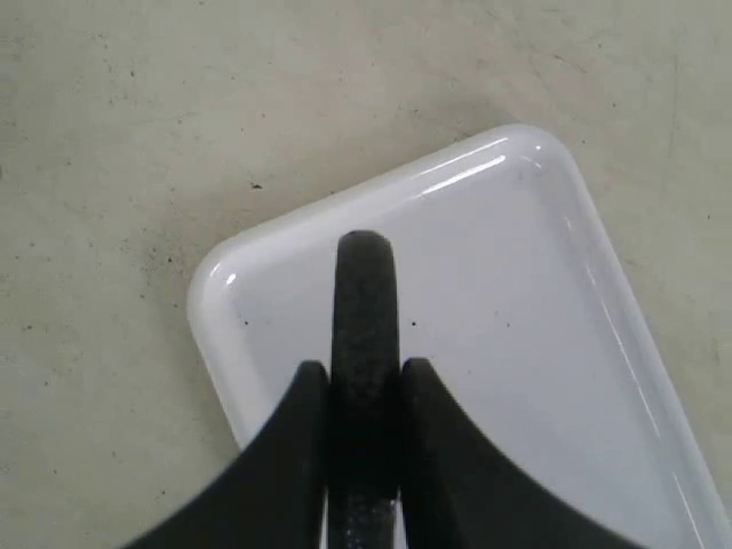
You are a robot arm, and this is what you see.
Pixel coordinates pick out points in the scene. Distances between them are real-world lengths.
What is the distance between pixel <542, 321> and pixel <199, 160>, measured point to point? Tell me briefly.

They're about 0.181 m apart.

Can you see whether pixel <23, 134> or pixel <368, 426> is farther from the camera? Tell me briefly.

Pixel <23, 134> is further away.

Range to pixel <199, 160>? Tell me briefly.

Maybe 0.258 m.

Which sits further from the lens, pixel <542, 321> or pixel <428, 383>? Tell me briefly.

Pixel <542, 321>, it's more distant.

